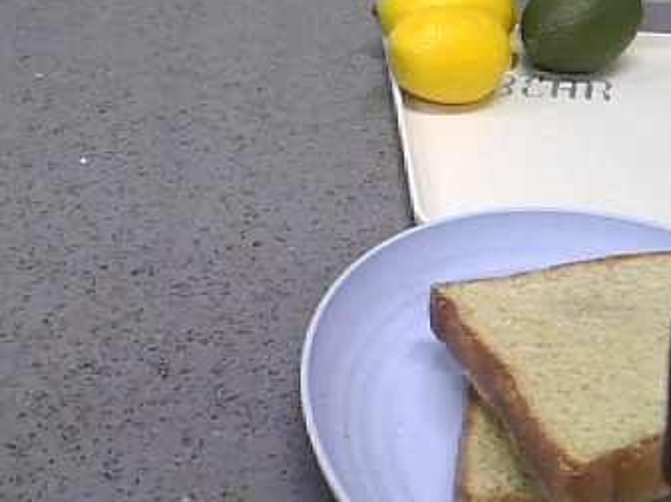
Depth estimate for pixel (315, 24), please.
About 66.2 cm

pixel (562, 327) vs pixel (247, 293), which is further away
Pixel (247, 293)

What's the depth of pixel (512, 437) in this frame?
About 30.7 cm

